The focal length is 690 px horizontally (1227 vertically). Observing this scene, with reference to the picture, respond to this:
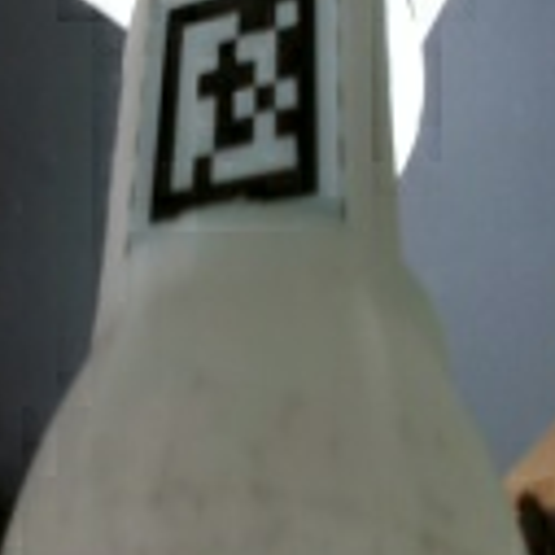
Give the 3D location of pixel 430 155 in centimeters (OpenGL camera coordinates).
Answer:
(5.5, 2.5, -25.7)

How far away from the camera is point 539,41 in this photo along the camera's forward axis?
0.235 metres

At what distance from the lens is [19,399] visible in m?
0.329

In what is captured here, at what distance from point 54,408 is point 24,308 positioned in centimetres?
4.4

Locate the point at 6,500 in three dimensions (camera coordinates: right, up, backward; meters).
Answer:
(-0.148, -0.069, -0.371)

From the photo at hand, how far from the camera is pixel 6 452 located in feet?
1.143

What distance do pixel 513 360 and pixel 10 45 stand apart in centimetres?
21.8

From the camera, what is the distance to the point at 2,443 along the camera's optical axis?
0.346 metres

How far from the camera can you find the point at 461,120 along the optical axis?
25.0cm

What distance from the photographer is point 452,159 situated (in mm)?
258

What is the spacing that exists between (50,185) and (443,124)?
5.86 inches

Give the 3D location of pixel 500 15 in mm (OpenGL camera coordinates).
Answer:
(72, 48, -230)

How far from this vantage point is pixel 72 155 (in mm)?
257

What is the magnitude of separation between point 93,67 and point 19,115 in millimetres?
34

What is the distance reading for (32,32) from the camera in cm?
23.2

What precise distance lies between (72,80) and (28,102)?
19 mm

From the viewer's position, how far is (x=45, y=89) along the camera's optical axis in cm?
24.3
